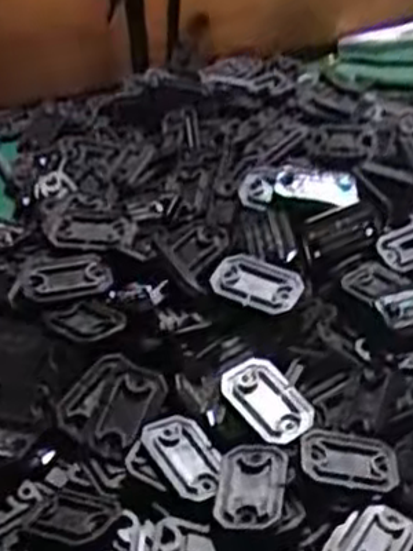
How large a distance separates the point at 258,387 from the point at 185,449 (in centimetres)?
4.3

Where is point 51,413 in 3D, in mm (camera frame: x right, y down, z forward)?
(-68, 61, 416)

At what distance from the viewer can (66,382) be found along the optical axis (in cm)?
42.4

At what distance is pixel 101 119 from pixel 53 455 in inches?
10.82

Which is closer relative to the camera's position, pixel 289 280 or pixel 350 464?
pixel 350 464

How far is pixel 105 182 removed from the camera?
55.3cm

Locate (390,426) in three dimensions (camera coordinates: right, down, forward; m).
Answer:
(0.080, 0.065, 0.401)

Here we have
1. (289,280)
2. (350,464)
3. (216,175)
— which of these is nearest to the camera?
(350,464)

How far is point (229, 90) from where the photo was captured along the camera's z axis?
0.603m

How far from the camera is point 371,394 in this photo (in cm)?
41.6

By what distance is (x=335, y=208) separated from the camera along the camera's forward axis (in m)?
0.483

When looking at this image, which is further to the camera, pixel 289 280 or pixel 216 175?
pixel 216 175

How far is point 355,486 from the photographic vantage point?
0.375 meters

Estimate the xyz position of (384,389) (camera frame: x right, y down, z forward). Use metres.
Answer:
(0.080, 0.051, 0.413)

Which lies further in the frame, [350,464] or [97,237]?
[97,237]

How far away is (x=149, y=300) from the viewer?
43.9 centimetres

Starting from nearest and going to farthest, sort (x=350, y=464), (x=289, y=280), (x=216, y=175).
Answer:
(x=350, y=464) → (x=289, y=280) → (x=216, y=175)

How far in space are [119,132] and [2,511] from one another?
28.4 cm

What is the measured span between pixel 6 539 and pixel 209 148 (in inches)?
10.26

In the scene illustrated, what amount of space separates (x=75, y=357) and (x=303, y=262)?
0.398ft

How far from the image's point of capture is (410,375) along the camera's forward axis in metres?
0.421

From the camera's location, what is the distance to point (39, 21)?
0.619 meters

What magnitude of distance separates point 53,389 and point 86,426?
0.027 metres
